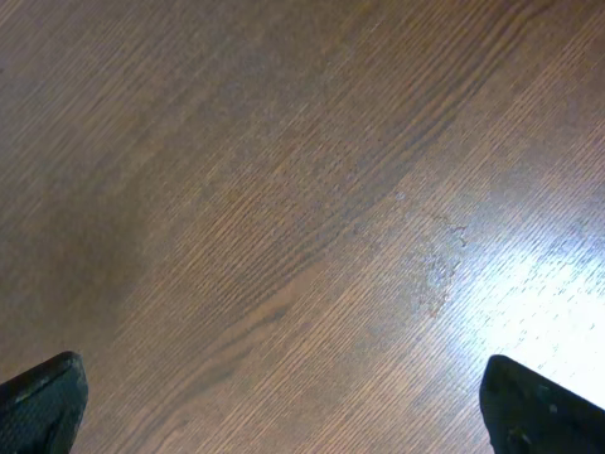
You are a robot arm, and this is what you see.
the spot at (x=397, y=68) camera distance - 27.7 cm
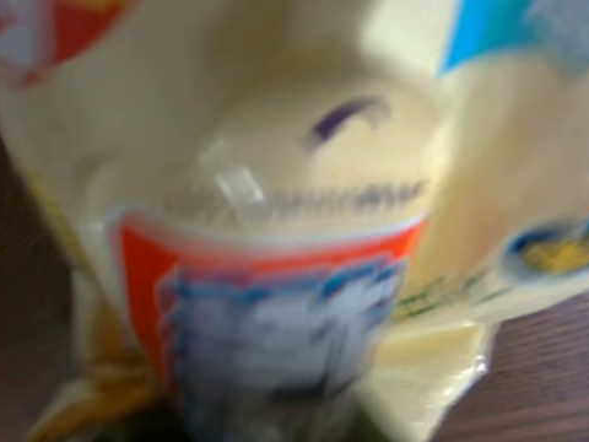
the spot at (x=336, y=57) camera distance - 8.0 cm
